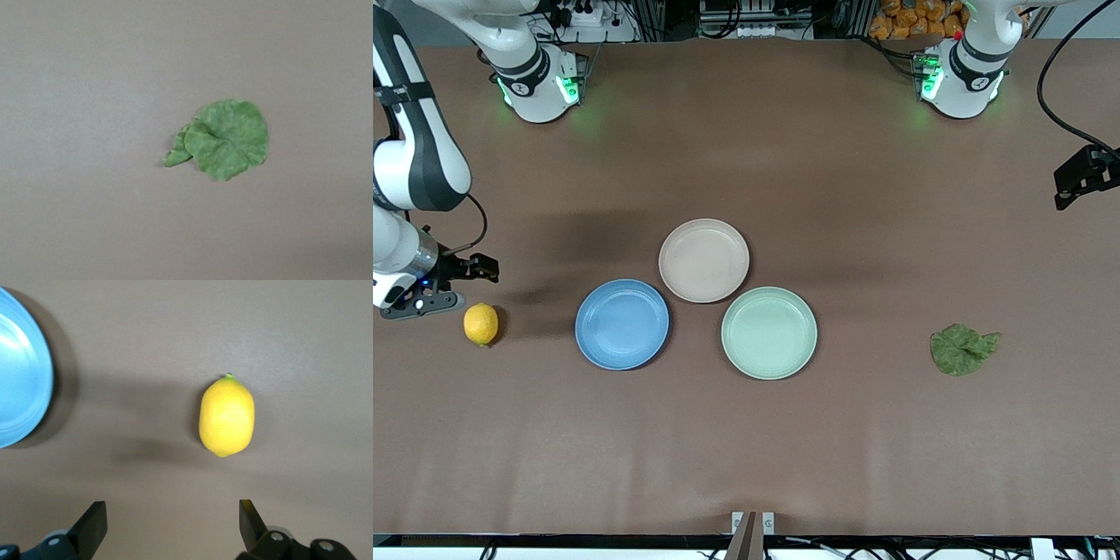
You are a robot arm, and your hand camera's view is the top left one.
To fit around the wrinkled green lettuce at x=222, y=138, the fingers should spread 120mm.
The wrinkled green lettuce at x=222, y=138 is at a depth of 602mm.
